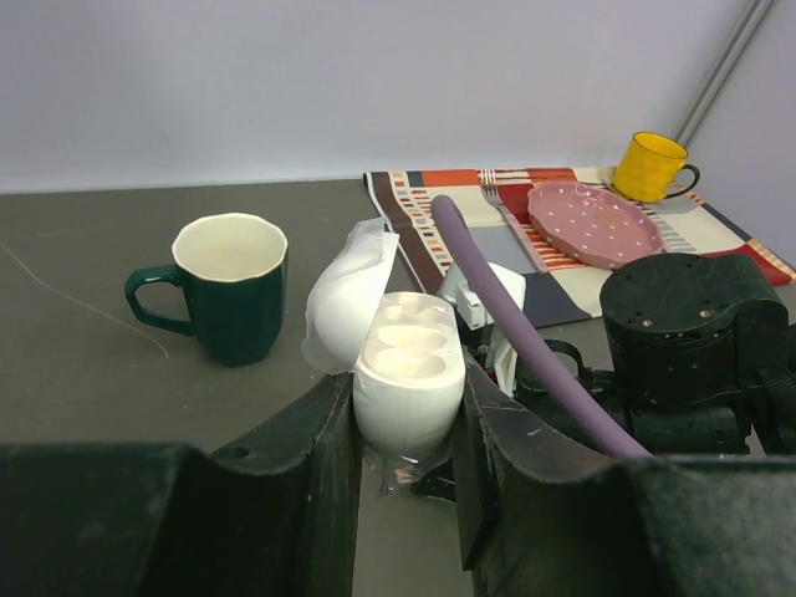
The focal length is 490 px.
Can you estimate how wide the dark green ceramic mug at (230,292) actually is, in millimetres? 100 millimetres, roughly.
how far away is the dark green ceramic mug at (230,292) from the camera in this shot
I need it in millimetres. Somewhere near 347 millimetres.
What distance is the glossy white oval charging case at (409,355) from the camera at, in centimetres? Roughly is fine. Somewhere near 11 centimetres.
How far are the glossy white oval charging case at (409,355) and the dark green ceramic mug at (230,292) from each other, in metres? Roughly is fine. It's about 0.27 metres.
